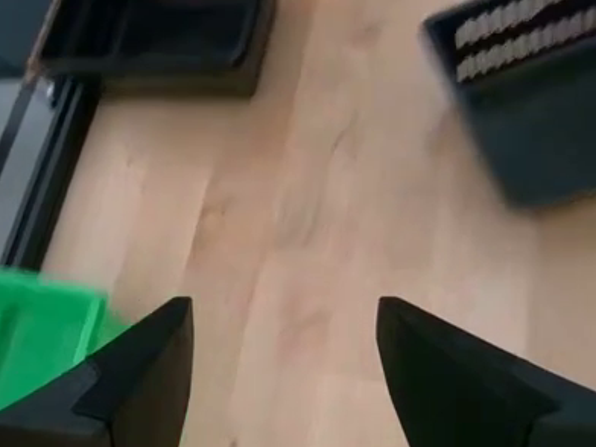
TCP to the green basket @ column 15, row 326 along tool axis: 19.0 cm
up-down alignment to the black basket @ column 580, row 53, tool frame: Up by 6.0 cm
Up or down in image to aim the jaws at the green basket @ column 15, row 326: Down
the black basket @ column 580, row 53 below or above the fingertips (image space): Above
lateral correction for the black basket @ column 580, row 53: Right
